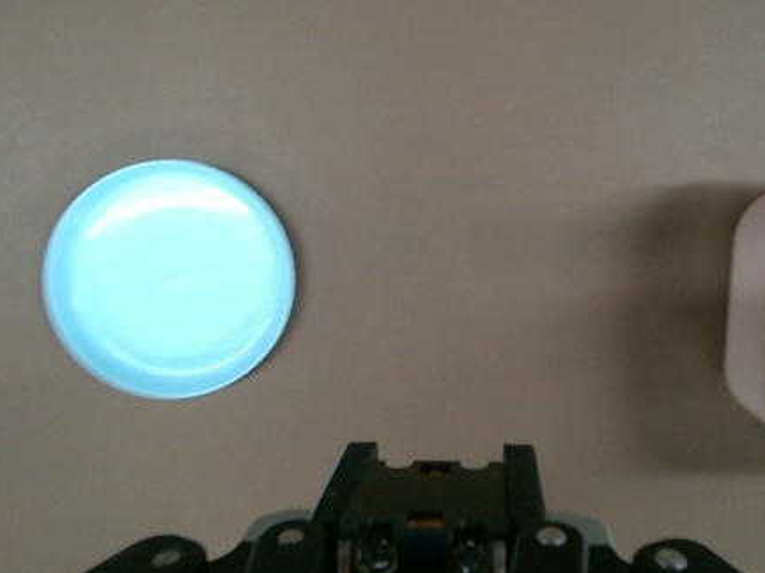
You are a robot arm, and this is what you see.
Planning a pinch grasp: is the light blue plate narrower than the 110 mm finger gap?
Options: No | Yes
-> No
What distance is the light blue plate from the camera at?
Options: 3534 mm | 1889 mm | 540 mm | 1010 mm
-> 540 mm
